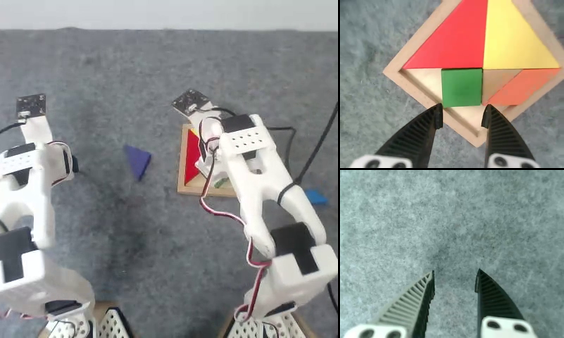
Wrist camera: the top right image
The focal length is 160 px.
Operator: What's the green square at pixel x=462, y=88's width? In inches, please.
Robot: 1.4 in.
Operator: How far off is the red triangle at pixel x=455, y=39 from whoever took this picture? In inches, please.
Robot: 5.0 in.
